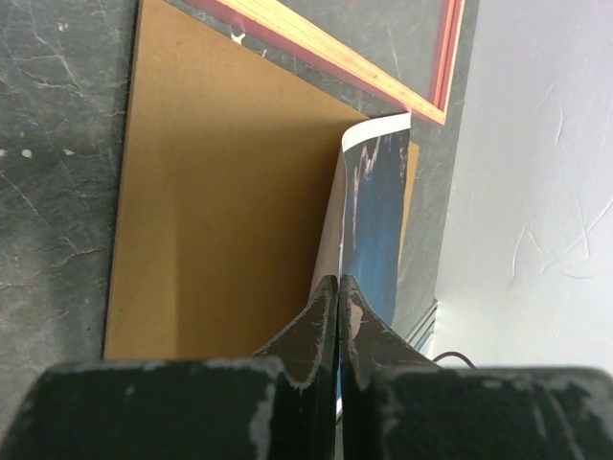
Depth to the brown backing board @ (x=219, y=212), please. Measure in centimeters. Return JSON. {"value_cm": 22.7}
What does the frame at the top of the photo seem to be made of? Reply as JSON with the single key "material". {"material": "wood"}
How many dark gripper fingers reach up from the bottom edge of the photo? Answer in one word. Two
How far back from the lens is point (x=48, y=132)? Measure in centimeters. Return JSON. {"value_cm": 15.1}
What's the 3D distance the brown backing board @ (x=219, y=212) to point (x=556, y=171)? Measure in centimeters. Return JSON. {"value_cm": 67.7}
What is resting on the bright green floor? The floor isn't bright green but dark grey, and a brown board, a picture sheet and a frame are resting on it.
